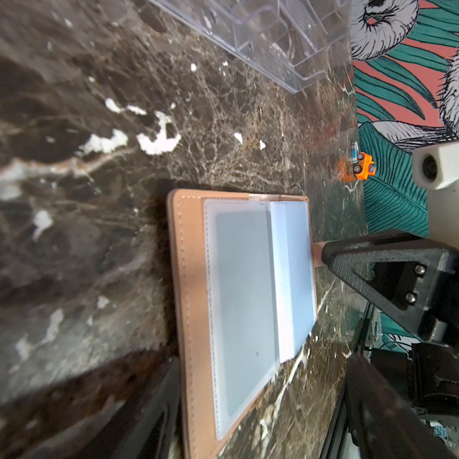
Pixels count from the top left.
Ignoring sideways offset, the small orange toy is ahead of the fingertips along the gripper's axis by 403 mm.
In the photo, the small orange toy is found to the right of the gripper.
